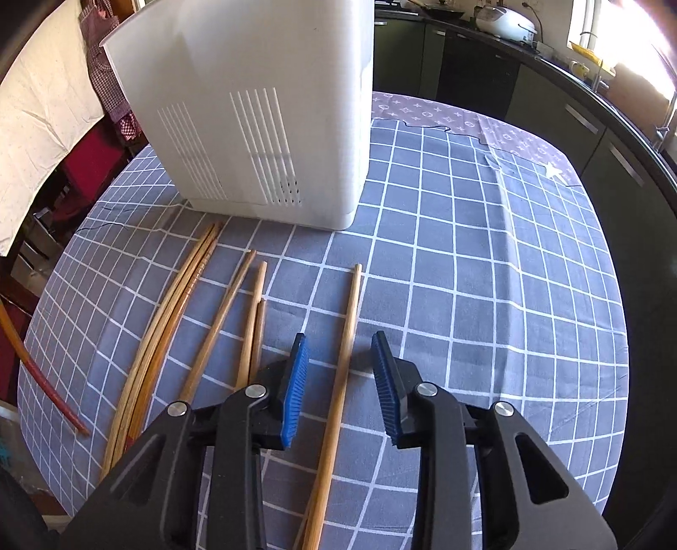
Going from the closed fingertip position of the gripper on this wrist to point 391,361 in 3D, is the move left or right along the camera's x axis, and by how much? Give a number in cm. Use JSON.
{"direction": "right", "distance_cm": 2.0}

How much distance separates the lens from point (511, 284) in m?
0.140

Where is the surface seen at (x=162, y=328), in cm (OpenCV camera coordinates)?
(-10.9, 3.1, 13.5)

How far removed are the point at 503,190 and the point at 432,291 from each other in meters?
0.127

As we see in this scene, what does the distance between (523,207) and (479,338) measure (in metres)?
0.131

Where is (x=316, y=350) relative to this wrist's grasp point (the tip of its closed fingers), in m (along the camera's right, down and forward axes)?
(-0.011, 0.000, 0.001)

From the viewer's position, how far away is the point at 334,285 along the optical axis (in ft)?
0.483

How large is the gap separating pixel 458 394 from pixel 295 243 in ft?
0.428

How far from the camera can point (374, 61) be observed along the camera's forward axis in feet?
3.838

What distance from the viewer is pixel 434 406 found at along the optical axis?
6.9cm

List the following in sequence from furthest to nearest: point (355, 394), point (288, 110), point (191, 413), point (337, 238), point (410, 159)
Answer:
point (410, 159) > point (337, 238) > point (355, 394) > point (288, 110) > point (191, 413)

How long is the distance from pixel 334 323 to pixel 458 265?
0.083m

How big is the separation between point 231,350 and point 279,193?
0.304ft

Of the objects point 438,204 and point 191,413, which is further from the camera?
point 438,204

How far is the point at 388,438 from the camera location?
10.7cm

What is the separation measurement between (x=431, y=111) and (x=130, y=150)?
152.8 centimetres

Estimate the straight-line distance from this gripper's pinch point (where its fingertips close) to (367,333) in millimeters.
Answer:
18

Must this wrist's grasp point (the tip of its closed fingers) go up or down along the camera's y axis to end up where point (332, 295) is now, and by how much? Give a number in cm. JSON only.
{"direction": "up", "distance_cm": 2.8}

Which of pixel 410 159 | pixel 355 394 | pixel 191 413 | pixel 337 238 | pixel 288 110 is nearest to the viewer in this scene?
pixel 191 413

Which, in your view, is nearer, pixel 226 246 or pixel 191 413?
pixel 191 413

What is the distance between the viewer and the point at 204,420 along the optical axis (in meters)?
0.068

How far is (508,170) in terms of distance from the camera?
197mm

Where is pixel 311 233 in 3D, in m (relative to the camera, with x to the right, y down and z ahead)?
(-0.016, -0.030, 0.166)

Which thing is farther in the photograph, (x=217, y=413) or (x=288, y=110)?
(x=288, y=110)

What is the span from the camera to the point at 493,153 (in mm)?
207

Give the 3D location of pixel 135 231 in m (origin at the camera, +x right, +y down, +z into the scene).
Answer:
(-0.184, -0.044, 0.184)

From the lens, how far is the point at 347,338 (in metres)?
0.128
